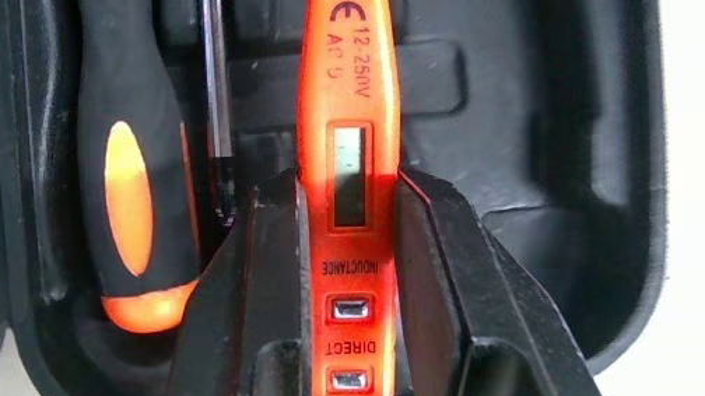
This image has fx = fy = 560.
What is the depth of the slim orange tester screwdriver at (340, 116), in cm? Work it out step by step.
Real span ≈ 1.7 cm
Edges: (297, 116), (400, 116)
Span in the image = 400 − 297 = 103 px
Distance = focal length × real span / span in the image = 560 × 1.7 / 103 = 9.2 cm
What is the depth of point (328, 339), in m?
0.10
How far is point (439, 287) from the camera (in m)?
0.07
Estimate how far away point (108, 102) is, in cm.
11.5
